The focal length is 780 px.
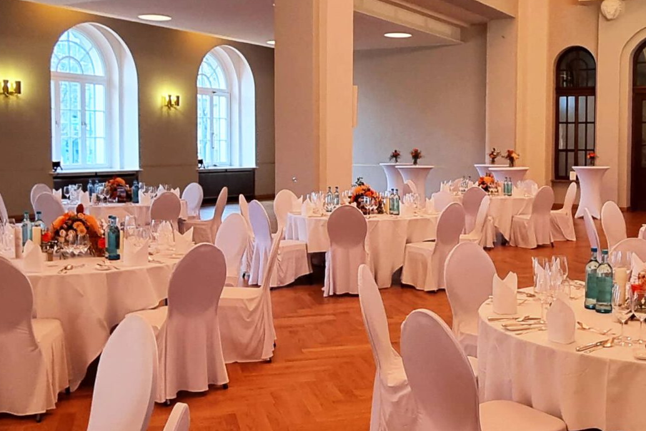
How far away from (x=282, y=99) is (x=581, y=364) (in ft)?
24.7

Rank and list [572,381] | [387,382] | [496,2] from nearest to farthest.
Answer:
1. [572,381]
2. [387,382]
3. [496,2]

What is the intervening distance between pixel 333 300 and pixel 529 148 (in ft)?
30.6

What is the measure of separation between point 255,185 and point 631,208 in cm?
860

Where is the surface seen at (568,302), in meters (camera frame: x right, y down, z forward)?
(1.05, 0.37, 3.24)

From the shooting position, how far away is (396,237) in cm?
795

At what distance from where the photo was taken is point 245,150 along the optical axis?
62.1 feet

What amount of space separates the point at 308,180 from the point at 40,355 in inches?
222

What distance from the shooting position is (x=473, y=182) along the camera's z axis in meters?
14.3

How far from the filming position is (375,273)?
26.2 feet

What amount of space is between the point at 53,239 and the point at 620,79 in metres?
12.2

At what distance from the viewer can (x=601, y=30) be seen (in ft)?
48.2

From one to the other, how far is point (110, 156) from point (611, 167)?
9868 mm

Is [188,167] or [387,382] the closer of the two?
[387,382]

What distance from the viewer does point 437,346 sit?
266 centimetres

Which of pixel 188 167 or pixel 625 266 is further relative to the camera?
pixel 188 167

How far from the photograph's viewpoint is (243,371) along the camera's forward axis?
5.34 metres

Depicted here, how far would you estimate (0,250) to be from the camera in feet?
17.5

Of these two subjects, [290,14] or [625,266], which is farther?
[290,14]

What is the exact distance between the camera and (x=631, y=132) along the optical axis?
14.6m

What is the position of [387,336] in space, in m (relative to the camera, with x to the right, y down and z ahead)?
(0.29, 0.52, 3.42)

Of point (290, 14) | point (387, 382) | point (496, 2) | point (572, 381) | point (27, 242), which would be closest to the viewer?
point (572, 381)

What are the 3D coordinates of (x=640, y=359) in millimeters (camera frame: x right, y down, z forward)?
(1135, 511, 2682)
